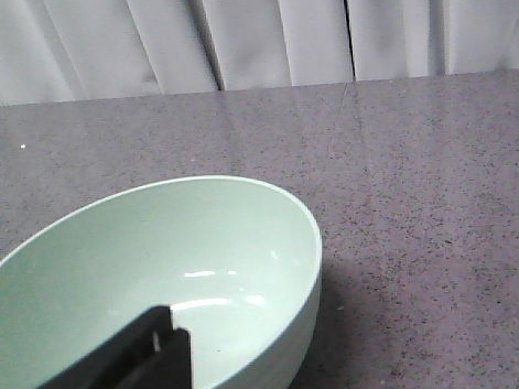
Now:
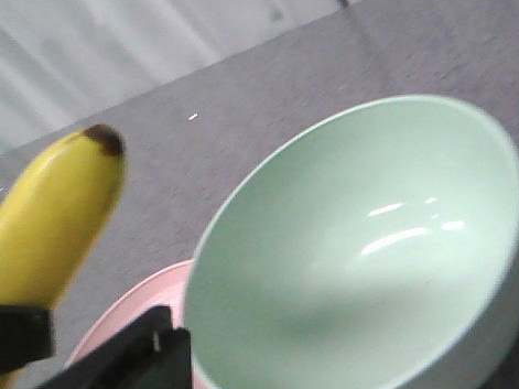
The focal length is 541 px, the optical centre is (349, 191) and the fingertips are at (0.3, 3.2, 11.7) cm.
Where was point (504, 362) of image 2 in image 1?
out of view
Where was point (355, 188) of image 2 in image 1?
[178, 249]
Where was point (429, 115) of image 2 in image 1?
[265, 198]
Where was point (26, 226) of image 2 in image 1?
out of view
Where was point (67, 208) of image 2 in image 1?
out of view
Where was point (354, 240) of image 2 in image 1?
[160, 297]
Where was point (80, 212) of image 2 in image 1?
out of view
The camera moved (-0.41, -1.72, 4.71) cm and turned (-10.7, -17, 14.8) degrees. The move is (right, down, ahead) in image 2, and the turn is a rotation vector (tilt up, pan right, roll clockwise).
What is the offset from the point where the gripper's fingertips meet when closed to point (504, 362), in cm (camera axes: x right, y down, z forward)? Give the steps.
Match in image 1: out of view, so can't triangulate
Depth ≈ 29.0 cm
Right of the camera = (x - centre x) × depth / focal length = (504 - 349) × 29.0 / 541 = 8.3 cm
Down from the camera = (y - centre y) × depth / focal length = (362 - 191) × 29.0 / 541 = 9.2 cm
Offset = (right, down, depth) - fingertips = (8.3, 9.2, 29.0) - (0.3, 3.2, 11.7) = (8.0, 6.0, 17.3) cm
Would closing now pinch that exact spot? no
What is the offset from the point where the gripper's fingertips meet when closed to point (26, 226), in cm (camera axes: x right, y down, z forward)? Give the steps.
Match in image 1: out of view, so can't triangulate
Depth ≈ 20.9 cm
Right of the camera ≈ -12.3 cm
Down from the camera ≈ 1.3 cm
Offset = (right, down, depth) - fingertips = (-12.3, 1.3, 20.9) - (0.3, 3.2, 11.7) = (-12.6, -1.9, 9.2) cm
Would closing now pinch that exact spot? no
